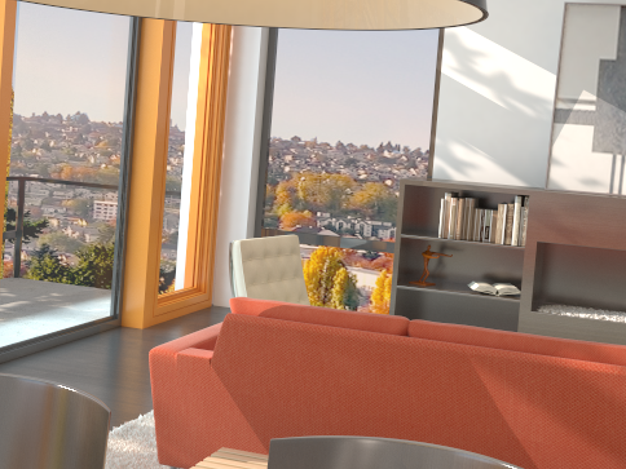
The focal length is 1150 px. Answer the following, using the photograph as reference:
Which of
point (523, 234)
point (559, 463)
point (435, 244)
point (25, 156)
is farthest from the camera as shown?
point (435, 244)

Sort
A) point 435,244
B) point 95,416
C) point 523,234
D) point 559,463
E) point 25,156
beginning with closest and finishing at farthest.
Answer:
point 95,416
point 559,463
point 25,156
point 523,234
point 435,244

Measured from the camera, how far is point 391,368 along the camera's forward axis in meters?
3.88

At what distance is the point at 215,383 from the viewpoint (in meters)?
4.10

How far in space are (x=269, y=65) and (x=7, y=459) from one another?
23.5 feet

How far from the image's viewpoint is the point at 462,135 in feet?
28.3

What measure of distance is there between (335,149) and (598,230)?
2.23 m

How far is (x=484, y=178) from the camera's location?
8592 millimetres

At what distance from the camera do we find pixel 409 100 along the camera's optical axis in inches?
346

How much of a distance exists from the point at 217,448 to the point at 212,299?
16.6 feet

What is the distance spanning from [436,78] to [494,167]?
81 cm

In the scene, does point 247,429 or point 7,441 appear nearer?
point 7,441

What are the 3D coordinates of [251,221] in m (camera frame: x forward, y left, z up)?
(9.13, 0.49, 0.10)

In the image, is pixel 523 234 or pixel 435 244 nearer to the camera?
pixel 523 234

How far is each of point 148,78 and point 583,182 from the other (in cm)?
309

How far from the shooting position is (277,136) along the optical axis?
29.9 feet

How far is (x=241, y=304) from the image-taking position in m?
4.11

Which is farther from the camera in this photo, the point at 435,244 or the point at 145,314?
the point at 435,244

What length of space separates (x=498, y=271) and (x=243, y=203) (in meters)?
2.05

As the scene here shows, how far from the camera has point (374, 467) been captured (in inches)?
76.4

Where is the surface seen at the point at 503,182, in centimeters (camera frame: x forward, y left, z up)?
(855, -141, 38)

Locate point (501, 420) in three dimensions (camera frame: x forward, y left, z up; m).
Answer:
(3.81, -0.61, -0.61)

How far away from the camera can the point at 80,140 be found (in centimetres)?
719
